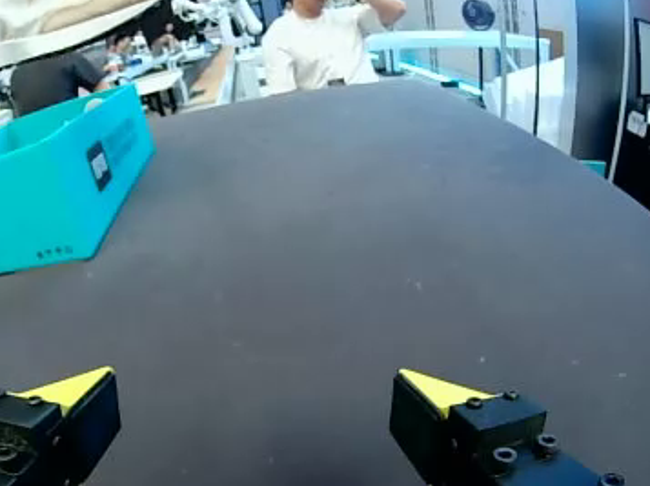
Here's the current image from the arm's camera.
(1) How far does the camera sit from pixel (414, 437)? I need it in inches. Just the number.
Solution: 3.7
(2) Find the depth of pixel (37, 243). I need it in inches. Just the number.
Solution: 13.1
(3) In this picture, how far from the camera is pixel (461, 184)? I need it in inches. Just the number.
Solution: 17.0
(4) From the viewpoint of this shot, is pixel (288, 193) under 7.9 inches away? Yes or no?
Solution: No
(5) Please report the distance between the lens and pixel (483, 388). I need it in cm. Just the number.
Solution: 21.0
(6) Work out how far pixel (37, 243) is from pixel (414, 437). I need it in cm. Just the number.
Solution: 41.4
